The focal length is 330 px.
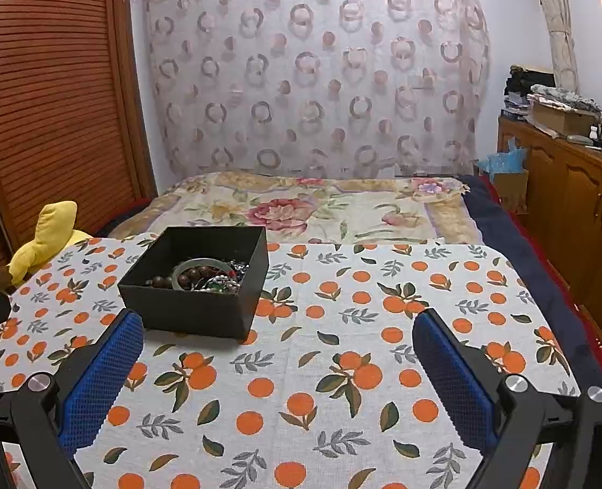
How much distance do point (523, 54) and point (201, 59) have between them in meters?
2.217

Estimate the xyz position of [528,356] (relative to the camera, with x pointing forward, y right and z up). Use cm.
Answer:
(24.5, 21.5, -10.9)

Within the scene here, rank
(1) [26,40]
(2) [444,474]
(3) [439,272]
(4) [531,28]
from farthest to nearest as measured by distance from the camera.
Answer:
(4) [531,28], (1) [26,40], (3) [439,272], (2) [444,474]

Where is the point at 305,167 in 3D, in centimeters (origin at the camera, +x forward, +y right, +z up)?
(220.4, 3.4, 52.0)

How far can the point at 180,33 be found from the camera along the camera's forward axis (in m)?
1.818

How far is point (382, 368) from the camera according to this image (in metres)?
0.264

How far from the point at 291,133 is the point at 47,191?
1590 mm

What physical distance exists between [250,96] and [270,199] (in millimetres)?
1022

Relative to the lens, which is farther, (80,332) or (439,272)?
(439,272)

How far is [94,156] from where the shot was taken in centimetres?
105.3

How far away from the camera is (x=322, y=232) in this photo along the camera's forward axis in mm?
1087

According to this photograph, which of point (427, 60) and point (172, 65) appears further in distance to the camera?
point (172, 65)

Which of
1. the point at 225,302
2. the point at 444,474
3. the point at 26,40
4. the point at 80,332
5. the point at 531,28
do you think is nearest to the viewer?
the point at 444,474

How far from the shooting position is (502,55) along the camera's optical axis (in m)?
1.632

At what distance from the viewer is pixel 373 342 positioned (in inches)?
11.53

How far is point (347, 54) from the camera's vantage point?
5.952ft

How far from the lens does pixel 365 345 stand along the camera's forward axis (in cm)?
28.9

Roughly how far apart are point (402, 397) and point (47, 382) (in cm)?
24.3

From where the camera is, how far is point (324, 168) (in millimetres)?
2194

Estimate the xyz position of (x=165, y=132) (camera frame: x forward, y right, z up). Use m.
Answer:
(2.187, -0.987, 0.811)

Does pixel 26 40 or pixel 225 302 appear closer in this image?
pixel 225 302

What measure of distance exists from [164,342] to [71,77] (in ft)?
3.637

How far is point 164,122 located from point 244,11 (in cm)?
98.1
